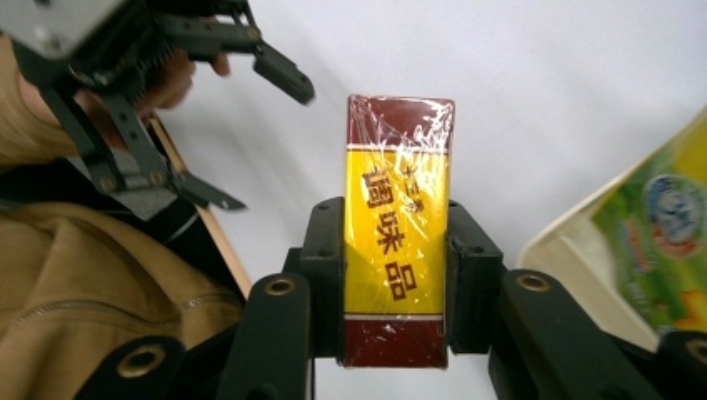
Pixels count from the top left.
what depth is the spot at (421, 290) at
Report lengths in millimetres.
Looks like 83mm.
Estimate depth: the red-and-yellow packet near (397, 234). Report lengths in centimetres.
The depth is 8.4cm.
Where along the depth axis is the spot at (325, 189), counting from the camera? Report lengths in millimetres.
311mm, roughly.
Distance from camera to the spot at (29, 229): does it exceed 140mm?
Yep.
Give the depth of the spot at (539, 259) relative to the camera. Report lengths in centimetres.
Maybe 22.9cm.
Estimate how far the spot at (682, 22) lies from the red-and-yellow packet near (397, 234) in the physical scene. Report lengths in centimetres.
The distance is about 36.9cm.
